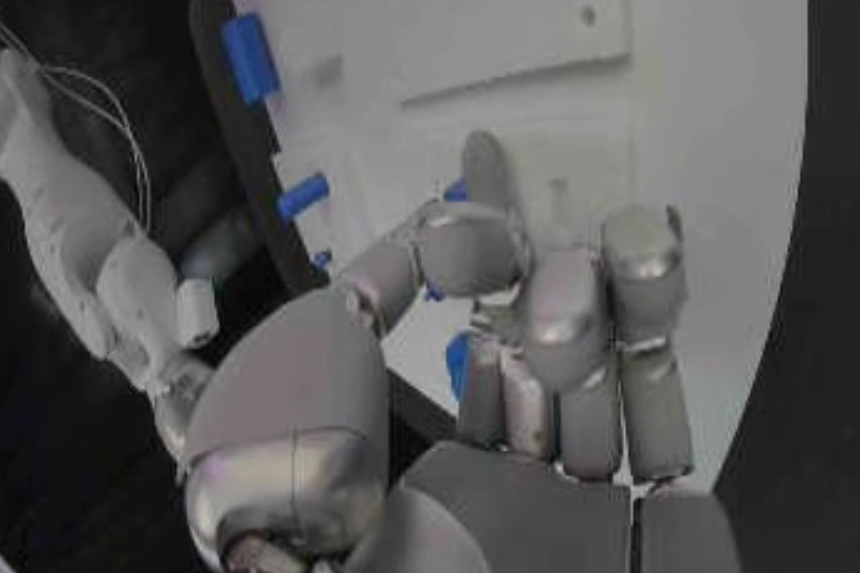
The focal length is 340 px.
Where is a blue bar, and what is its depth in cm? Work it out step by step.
Position in the image: (245, 38)
Edges: (237, 19), (263, 95)
Apparent size = √((263 − 237)² + (95 − 19)²) = 80 px
Real size ≈ 5.7 cm
Distance from the camera = focal length × real size / apparent size = 340 × 5.7 / 80 = 24.2 cm
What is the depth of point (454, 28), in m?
0.118
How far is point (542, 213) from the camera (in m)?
0.129
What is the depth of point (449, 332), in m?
0.230
